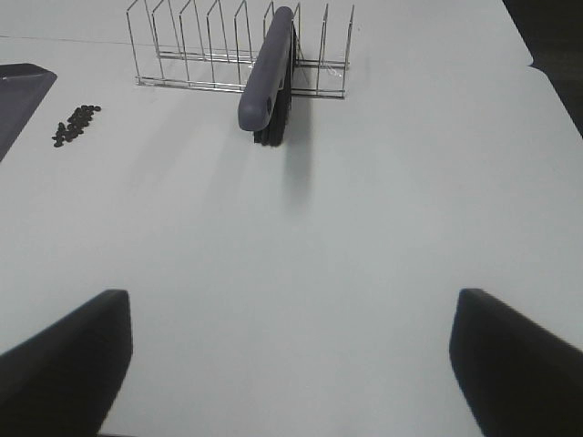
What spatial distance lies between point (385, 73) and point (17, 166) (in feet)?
1.658

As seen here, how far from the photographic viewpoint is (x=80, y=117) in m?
0.598

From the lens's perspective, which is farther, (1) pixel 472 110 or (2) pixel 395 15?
(2) pixel 395 15

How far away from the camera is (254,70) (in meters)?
0.460

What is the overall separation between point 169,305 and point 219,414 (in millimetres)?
108

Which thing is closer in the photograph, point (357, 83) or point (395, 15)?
point (357, 83)

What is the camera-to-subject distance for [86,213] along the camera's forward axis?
19.13 inches

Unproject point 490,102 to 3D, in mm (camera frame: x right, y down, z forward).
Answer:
(273, -138, 631)

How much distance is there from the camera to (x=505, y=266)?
1.455 ft

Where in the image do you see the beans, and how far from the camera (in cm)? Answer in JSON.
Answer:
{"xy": [76, 124], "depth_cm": 58.9}

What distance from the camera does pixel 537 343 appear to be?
0.089 m

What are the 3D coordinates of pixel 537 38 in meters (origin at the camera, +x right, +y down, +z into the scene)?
(1.275, -0.851, 2.385)

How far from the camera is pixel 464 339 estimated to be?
11.4 centimetres

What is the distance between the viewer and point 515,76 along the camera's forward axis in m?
0.676

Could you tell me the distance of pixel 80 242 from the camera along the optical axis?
0.459m

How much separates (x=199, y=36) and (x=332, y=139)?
320 millimetres

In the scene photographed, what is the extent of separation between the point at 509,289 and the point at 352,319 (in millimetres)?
152

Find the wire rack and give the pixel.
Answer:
[238,50]

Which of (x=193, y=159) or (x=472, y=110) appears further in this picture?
(x=472, y=110)
